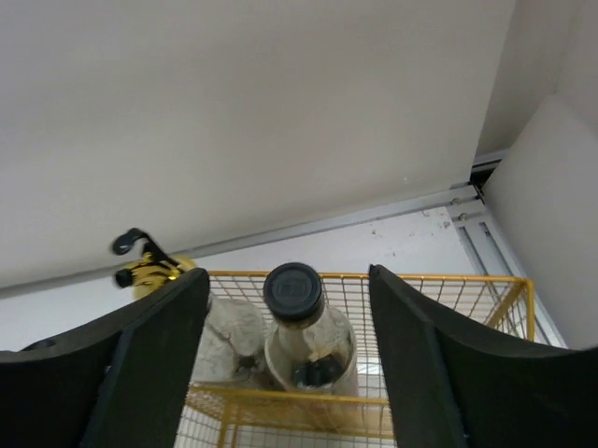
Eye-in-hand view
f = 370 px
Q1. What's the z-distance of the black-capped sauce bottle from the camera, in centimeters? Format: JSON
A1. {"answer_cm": 19.0}

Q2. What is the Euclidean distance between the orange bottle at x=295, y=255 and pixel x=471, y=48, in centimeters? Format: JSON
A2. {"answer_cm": null}

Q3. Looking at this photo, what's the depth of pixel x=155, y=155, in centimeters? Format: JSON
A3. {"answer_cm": 44.5}

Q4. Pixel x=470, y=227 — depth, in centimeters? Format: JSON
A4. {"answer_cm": 53.5}

